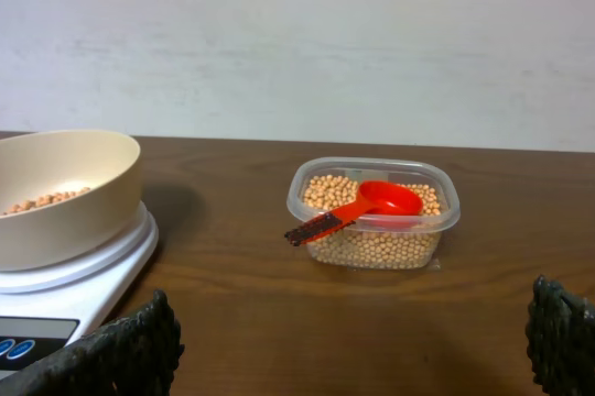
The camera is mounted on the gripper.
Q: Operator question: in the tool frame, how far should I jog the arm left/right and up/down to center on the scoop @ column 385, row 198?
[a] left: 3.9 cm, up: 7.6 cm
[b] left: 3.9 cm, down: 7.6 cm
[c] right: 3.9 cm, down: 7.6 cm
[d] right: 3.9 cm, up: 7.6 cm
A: c
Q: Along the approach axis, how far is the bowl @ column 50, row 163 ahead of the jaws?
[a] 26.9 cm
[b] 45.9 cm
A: a
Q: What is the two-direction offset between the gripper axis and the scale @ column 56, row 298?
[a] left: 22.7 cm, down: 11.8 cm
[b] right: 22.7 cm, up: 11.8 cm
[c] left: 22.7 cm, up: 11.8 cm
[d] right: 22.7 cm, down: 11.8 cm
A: a
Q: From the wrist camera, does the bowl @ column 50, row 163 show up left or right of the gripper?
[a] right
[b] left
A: b
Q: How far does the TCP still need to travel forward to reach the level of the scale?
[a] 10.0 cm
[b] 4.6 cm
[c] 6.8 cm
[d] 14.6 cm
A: d
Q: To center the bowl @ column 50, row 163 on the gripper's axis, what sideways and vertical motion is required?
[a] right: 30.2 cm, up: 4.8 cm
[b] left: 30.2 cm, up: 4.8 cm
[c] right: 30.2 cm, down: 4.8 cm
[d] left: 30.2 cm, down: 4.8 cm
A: d
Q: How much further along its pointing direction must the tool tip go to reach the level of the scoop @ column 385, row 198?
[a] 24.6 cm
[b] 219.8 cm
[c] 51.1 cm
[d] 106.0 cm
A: a
